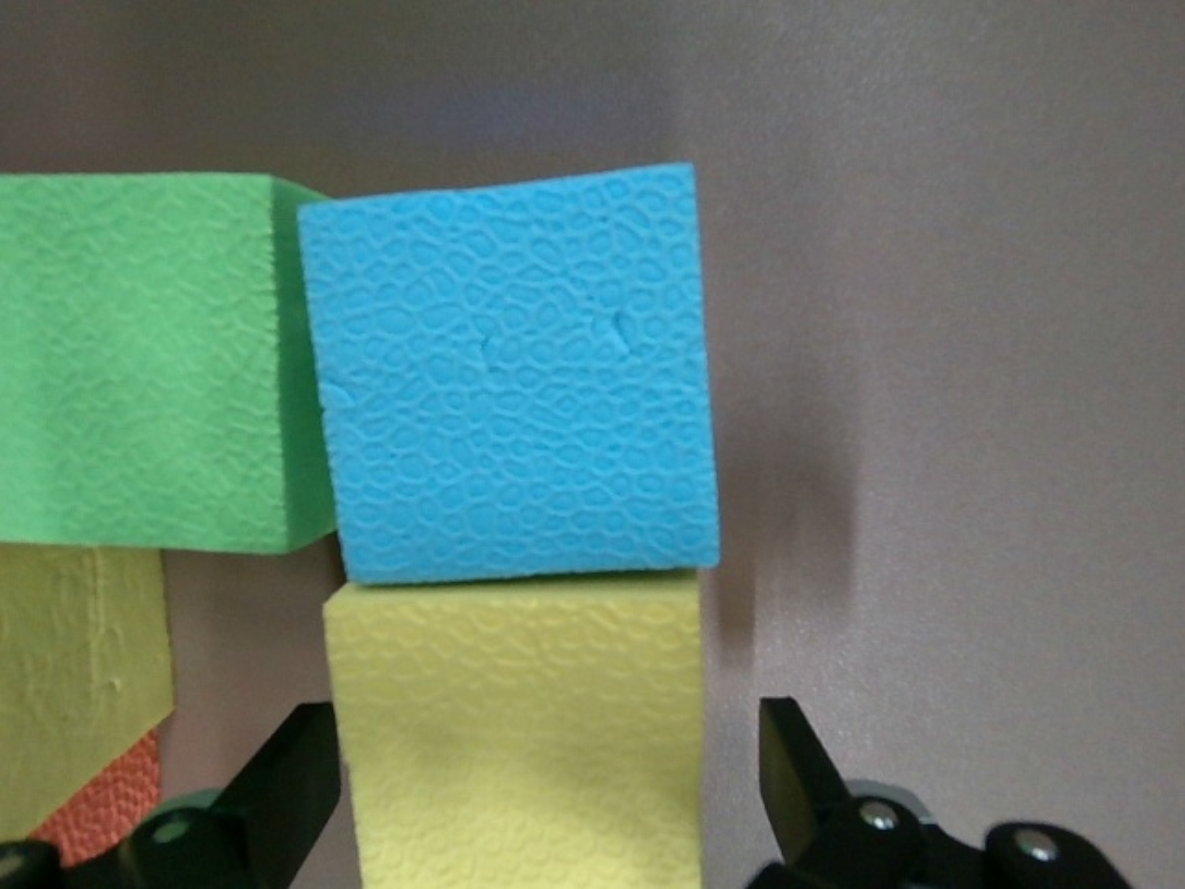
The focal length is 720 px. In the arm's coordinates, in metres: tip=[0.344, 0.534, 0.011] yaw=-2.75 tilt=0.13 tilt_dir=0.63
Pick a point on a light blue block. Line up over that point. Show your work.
Light blue block: pixel (508, 332)
Where the gripper would land: (549, 708)
Offset right in the picture ≈ 0.006 m, ignoring height (the point only appears left of the landing spot because of the viewpoint)
Offset up in the picture ≈ 0.084 m
Picture right, in the arm's axes = (cos(yaw), sin(yaw)) = (cos(-2.75), sin(-2.75)) = (-0.924, -0.382)
Picture up, in the arm's axes = (-sin(yaw), cos(yaw)) = (0.382, -0.924)
Move = offset right * picture right + offset up * picture up = 0.006 * (-0.924, -0.382) + 0.084 * (0.382, -0.924) = (0.027, -0.080) m
Target = tip + move = (0.344, 0.534) + (0.027, -0.080) = (0.371, 0.454) m
Distance to move = sqrt(0.027^2 + (-0.080)^2) = 0.084 m
Lined up before the move (within 0.02 m)? 0.084 >= 0.02, so no
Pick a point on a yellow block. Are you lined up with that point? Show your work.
Yellow block: pixel (521, 717)
Where the gripper would land: (549, 708)
Offset right in the picture ≈ 0.006 m, ignoring height (the point only appears left of the landing spot because of the viewpoint)
Offset up in the picture ≈ 0.027 m
Picture right, in the arm's axes = (cos(yaw), sin(yaw)) = (cos(-2.75), sin(-2.75)) = (-0.924, -0.382)
Picture up, in the arm's axes = (-sin(yaw), cos(yaw)) = (0.382, -0.924)
Move = offset right * picture right + offset up * picture up = 0.006 * (-0.924, -0.382) + 0.027 * (0.382, -0.924) = (0.005, -0.027) m
Target = tip + move = (0.344, 0.534) + (0.005, -0.027) = (0.349, 0.507) m
Distance to move = sqrt(0.005^2 + (-0.027)^2) = 0.027 m
Lined up (within 0.02 m)? 0.027 >= 0.02, so no
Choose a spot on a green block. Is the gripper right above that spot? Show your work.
Green block: pixel (162, 425)
Where the gripper would land: (549, 708)
Offset right in the picture ≈ -0.050 m
Offset up in the picture ≈ 0.071 m
Picture right, in the arm's axes = (cos(yaw), sin(yaw)) = (cos(-2.75), sin(-2.75)) = (-0.924, -0.382)
Picture up, in the arm's axes = (-sin(yaw), cos(yaw)) = (0.382, -0.924)
Move = offset right * picture right + offset up * picture up = -0.050 * (-0.924, -0.382) + 0.071 * (0.382, -0.924) = (0.073, -0.047) m
Target = tip + move = (0.344, 0.534) + (0.073, -0.047) = (0.417, 0.487) m
Distance to move = sqrt(0.073^2 + (-0.047)^2) = 0.087 m
Lined up (within 0.02 m)? 0.087 >= 0.02, so no
